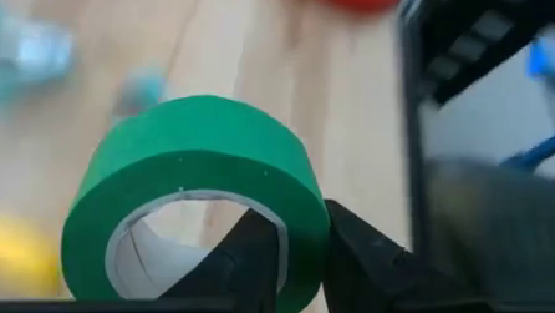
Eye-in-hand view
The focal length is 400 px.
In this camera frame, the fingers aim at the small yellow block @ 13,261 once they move down.
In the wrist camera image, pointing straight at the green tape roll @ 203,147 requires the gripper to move up.
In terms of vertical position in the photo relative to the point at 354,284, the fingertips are further up.
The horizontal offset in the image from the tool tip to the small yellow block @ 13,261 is 13.5 cm left.
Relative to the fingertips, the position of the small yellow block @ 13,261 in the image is lower.
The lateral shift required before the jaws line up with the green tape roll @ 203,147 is 2.1 cm left.
